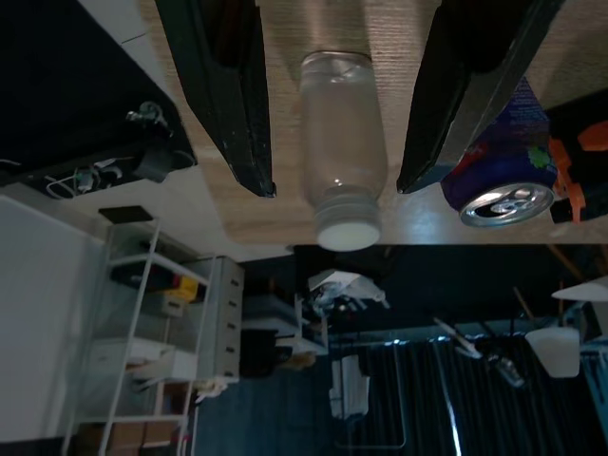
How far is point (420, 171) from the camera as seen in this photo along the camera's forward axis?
9.3 centimetres

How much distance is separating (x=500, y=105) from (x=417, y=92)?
0.088 ft

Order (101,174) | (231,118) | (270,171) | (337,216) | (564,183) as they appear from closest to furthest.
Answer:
(231,118) < (270,171) < (337,216) < (564,183) < (101,174)

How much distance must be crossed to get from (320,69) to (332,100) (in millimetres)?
38

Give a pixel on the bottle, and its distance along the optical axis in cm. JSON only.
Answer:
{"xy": [340, 142], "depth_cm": 16.8}

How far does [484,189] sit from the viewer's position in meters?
0.18

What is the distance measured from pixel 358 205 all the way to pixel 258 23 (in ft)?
0.28

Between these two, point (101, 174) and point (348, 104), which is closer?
point (348, 104)

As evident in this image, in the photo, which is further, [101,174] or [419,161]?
[101,174]

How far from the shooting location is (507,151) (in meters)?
0.18

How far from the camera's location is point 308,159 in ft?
0.56

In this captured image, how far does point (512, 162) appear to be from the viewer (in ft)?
0.58

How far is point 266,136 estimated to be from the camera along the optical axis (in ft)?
0.31

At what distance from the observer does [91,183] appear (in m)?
1.31

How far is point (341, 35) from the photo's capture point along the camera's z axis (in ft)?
0.68

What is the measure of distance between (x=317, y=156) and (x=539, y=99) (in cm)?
18.4

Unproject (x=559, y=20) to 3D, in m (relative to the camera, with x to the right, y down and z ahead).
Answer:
(0.139, -0.117, 0.202)

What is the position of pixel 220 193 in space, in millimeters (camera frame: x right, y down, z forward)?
(-79, -41, 363)
